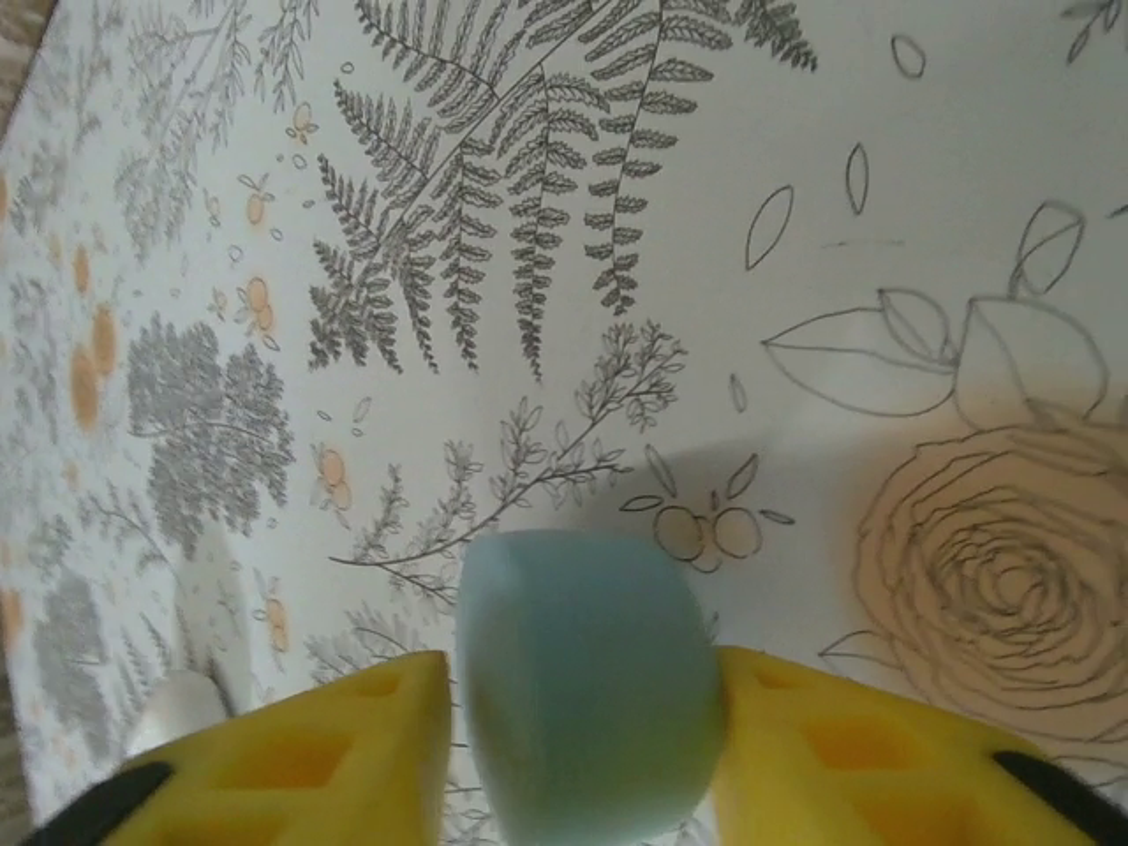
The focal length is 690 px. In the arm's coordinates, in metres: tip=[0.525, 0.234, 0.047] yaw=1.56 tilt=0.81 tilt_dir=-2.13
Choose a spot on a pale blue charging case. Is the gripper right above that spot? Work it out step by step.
Pale blue charging case: pixel (589, 674)
Spot straight below the gripper: (577, 684)
Gap right in the picture ≈ 0.005 m
Gap up in the picture ≈ 0.004 m
Picture right, in the arm's axes = (cos(yaw), sin(yaw)) = (cos(1.56), sin(1.56)) = (0.011, 1.000)
Picture up, in the arm's axes = (-sin(yaw), cos(yaw)) = (-1.000, 0.011)
Move = gap right × picture right + gap up × picture up = 0.005 × (0.011, 1.000) + 0.004 × (-1.000, 0.011) = (-0.004, 0.005) m
Goal = tip + move = (0.525, 0.234) + (-0.004, 0.005) = (0.521, 0.239) m
Length of the move = √((-0.004)² + 0.005²) = 0.006 m
Lined up (within 0.02 m)? 0.006 < 0.02, so yes
